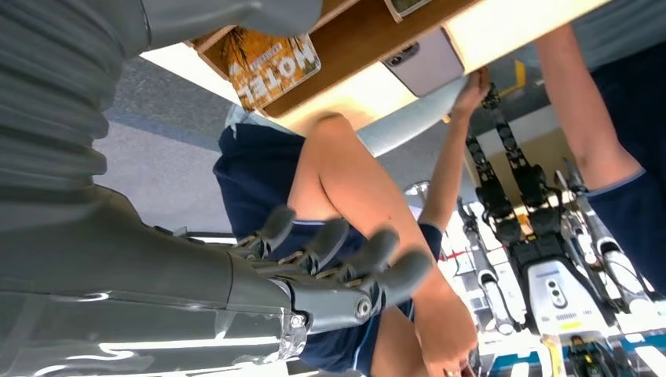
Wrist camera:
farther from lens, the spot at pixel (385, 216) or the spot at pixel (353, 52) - The spot at pixel (385, 216)
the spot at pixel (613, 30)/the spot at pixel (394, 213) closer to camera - The spot at pixel (394, 213)
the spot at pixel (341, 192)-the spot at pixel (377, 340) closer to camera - The spot at pixel (341, 192)
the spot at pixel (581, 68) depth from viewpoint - 23.9 in
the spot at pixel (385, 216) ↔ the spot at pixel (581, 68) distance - 18.7 in
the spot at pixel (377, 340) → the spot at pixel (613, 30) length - 29.4 in
